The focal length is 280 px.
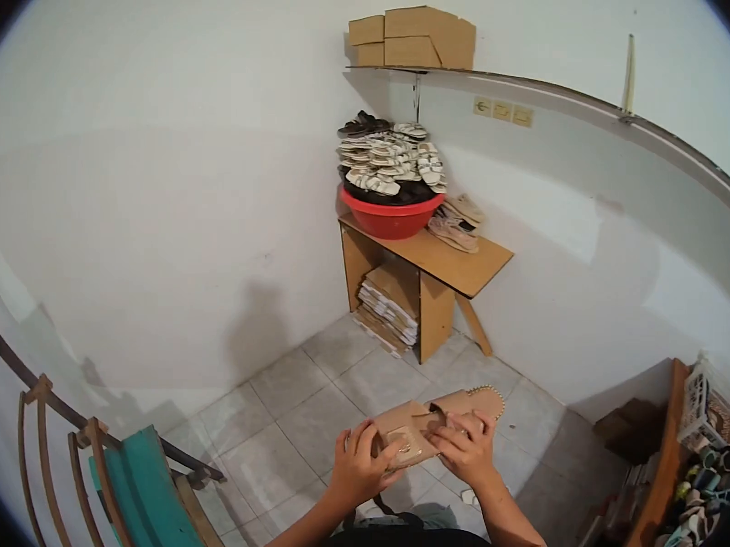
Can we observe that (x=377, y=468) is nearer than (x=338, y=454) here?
Yes

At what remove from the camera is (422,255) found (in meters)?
1.152

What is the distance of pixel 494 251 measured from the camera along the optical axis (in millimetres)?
1119

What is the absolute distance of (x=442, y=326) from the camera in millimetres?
1481

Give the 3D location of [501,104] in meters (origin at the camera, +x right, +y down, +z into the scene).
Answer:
(0.519, -0.648, 0.838)

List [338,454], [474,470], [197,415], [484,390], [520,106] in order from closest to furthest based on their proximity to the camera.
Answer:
[474,470] < [338,454] < [484,390] < [520,106] < [197,415]

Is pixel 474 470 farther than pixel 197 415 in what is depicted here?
No

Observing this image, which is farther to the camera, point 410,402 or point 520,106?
point 520,106

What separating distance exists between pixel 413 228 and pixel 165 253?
1285 millimetres

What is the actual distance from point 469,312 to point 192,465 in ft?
5.367

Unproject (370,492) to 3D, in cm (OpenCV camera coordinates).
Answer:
(0.7, 30.5, 30.3)

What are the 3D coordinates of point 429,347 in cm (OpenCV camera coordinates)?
(35.3, 41.0, 148.8)

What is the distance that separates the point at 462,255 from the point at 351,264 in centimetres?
70.0

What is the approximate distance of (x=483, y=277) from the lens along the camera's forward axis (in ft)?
3.389

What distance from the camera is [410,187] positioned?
1.077 metres

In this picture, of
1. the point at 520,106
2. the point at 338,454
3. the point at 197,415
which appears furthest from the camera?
the point at 197,415

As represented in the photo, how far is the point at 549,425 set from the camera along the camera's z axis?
1.116m

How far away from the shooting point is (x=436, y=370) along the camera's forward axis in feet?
4.850

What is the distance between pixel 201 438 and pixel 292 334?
836 millimetres

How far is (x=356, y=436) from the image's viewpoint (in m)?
0.353

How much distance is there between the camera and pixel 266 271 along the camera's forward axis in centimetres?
130.6

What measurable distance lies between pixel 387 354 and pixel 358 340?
0.208 metres

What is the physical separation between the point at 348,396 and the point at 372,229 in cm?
88.6
